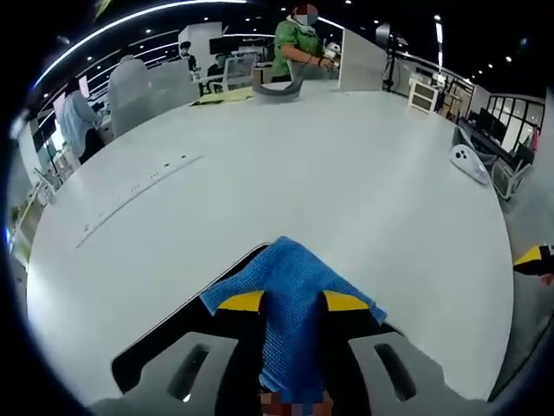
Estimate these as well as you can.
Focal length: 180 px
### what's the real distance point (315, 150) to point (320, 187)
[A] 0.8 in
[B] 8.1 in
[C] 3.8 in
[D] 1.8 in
[C] 3.8 in

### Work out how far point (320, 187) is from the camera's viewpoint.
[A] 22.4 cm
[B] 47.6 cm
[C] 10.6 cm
[A] 22.4 cm

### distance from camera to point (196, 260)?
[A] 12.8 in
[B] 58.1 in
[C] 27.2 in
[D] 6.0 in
[D] 6.0 in

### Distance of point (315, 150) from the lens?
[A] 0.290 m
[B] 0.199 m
[A] 0.290 m

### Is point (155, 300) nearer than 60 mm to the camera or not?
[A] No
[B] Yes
[A] No

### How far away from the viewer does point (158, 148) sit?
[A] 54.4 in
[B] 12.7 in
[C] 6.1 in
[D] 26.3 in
[B] 12.7 in

